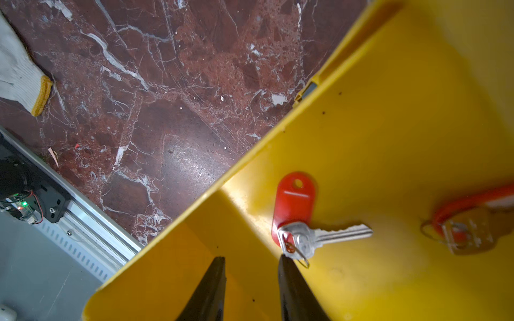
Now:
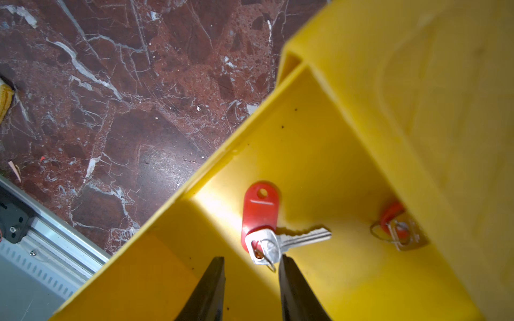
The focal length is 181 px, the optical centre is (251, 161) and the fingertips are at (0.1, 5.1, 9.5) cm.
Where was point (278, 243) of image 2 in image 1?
[311, 237]
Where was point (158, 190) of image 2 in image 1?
[181, 179]
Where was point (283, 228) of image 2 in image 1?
[319, 222]
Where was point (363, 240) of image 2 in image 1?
[410, 239]
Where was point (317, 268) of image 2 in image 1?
[353, 266]
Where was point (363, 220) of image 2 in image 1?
[412, 217]
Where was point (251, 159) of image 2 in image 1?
[288, 148]
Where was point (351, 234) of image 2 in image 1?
[396, 233]
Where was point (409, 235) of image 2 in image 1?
[467, 238]
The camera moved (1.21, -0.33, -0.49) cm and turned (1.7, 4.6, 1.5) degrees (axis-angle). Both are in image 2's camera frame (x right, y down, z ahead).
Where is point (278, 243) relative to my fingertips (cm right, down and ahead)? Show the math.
Same point in image 1: (311, 237)
Lens distortion: small
Without the rotation = (311, 237) rotated by (-1.7, -4.6, -1.5) degrees = (298, 240)
Shift in x = 298 - 278 = 20 px
Pixels from centre = 298 - 251 = 47 px
Depth = (focal length × move right - pixels from centre × move ahead) / shift = (181 × 1.21 - 47 × (-0.49)) / 20 = (219.01 - (-23.03)) / 20 = 242.04 / 20 = 12.1 cm
Right of the camera ≈ 1.8 cm
Down from the camera ≈ 5.1 cm
From the fingertips = (right, down, depth) - fingertips = (1.8, 5.1, 12.1) - (0.1, 5.1, 9.5) = (1.7, 0.0, 2.6) cm
Would closing now pinch that exact spot? no
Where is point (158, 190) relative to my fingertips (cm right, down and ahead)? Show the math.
Same point in image 1: (181, 179)
Lens distortion: small
Without the rotation = (181, 179) rotated by (-1.7, -4.6, -1.5) degrees = (164, 187)
Shift in x = 164 - 158 = 6 px, too small to triangulate
Depth ≈ 28.7 cm
Right of the camera ≈ -14.7 cm
Down from the camera ≈ 4.3 cm
From the fingertips = (right, down, depth) - fingertips = (-14.7, 4.3, 28.7) - (0.1, 5.1, 9.5) = (-14.8, -0.8, 19.2) cm
Would closing now pinch that exact spot? no
